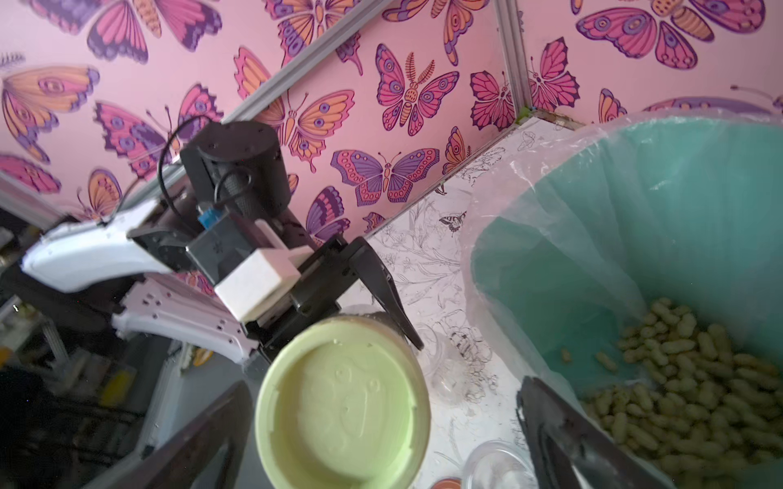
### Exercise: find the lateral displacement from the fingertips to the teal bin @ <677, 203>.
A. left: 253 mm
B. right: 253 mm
B.

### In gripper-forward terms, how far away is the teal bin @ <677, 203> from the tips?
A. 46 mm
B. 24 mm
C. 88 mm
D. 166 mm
D.

